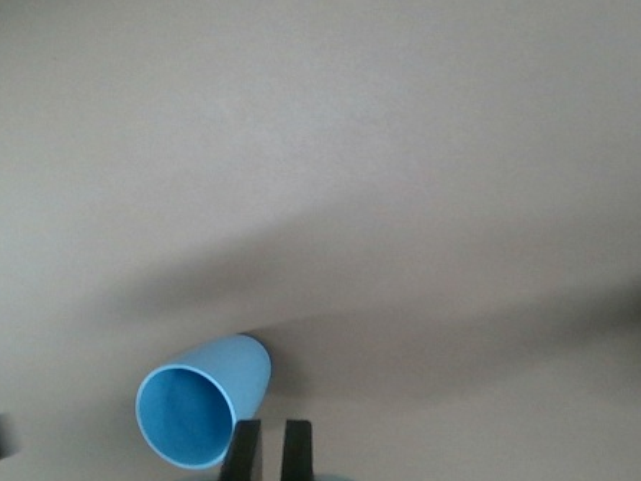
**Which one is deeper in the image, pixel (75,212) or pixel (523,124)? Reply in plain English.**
Pixel (75,212) is deeper.

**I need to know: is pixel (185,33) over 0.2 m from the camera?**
Yes.

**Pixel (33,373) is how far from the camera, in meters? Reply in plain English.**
Roughly 0.54 m from the viewpoint.

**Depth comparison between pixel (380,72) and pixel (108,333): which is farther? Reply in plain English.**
Pixel (108,333), it's more distant.

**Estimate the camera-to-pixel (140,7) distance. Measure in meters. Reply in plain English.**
Roughly 0.45 m.

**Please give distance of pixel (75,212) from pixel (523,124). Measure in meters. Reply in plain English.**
0.38 m

